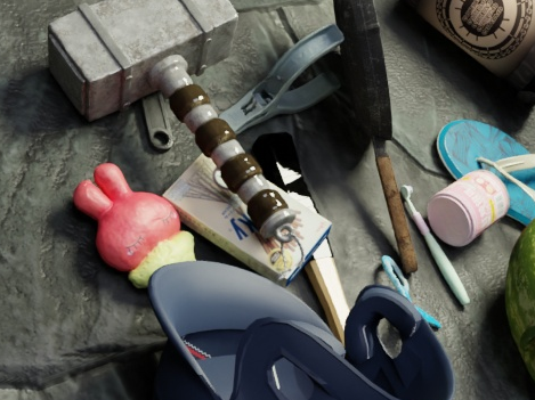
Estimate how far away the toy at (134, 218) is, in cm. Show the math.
Endpoints: (96, 166), (160, 268)
Real span ≈ 11.3 cm
Span in the image = √((160 − 96)² + (268 − 166)²) = 120 px
Focal length ≈ 1050 px
Depth = focal length × real span ÷ span in the image = 1050 × 11.3 ÷ 120 = 98.9 cm
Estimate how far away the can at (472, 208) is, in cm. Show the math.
Endpoints: (433, 233), (501, 179)
Real span ≈ 9.9 cm
Span in the image = √((501 − 433)² + (233 − 179)²) = 87 px
Depth = focal length × real span ÷ span in the image = 1050 × 9.9 ÷ 87 = 119.5 cm
